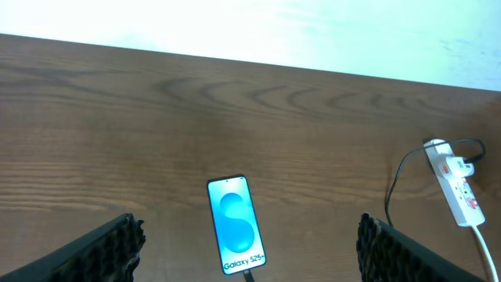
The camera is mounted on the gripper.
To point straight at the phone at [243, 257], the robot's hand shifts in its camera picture down.
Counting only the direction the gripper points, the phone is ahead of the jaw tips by 22 centimetres.
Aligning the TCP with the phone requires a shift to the left.
